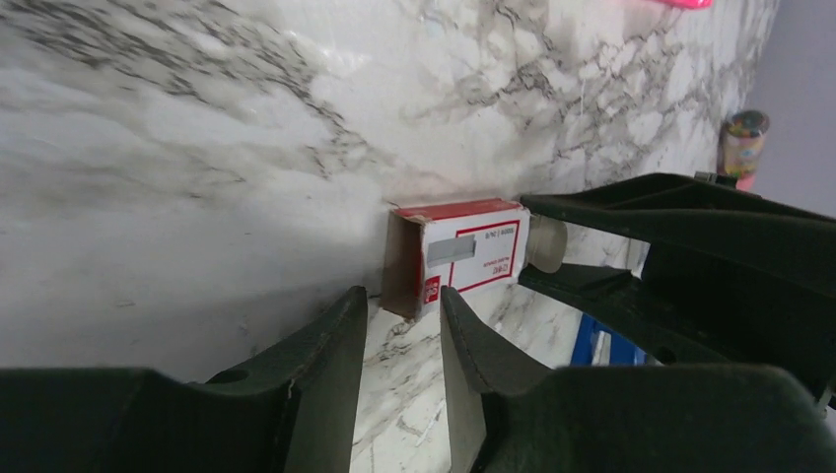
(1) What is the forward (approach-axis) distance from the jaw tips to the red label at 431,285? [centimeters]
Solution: Around 0.6 centimeters.
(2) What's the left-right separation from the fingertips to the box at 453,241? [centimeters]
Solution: Right 1.9 centimeters.
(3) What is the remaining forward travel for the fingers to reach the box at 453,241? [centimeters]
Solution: Around 2.1 centimeters.
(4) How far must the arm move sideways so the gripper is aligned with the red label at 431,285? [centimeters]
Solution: Right 1.1 centimeters.
